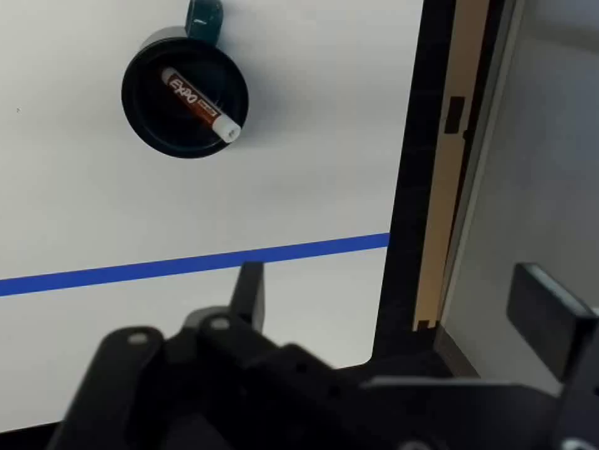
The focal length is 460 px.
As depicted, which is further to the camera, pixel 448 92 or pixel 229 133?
pixel 448 92

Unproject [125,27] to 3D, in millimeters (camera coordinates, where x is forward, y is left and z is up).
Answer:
(424, 160, 182)

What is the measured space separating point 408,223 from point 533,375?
1.934 feet

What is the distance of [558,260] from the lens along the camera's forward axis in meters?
1.183

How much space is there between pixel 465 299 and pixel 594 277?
0.582 metres

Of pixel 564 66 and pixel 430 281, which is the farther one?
pixel 430 281

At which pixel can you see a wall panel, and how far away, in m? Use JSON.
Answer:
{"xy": [583, 187], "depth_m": 1.082}

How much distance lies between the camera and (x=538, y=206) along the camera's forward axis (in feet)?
4.032

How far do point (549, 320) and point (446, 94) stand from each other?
52.46 inches

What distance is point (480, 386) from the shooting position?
0.096m

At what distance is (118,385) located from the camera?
0.301ft

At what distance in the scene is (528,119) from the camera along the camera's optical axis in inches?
48.52

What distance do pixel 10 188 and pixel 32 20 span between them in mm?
171

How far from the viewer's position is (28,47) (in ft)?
1.353

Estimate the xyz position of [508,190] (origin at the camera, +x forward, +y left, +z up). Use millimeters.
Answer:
(1339, -611, 101)

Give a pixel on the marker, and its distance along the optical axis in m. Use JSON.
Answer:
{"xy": [195, 104], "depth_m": 0.396}

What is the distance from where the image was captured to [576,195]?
3.626 ft

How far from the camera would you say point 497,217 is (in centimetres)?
140.4
